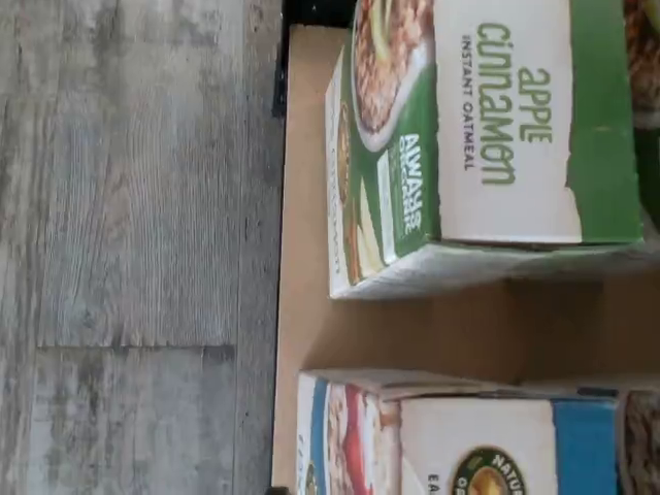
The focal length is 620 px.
range to the floor near (125, 249): 438 millimetres
the green-fronted box near (484, 144) z distance from camera: 176 millimetres
